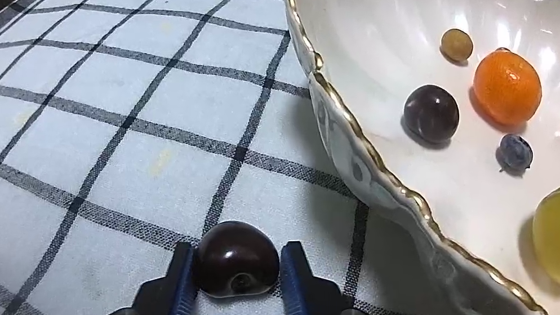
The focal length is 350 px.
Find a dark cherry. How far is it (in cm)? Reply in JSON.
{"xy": [238, 266], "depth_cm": 10.8}
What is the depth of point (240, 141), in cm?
16.6
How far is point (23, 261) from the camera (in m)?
0.124
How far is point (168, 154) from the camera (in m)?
0.160
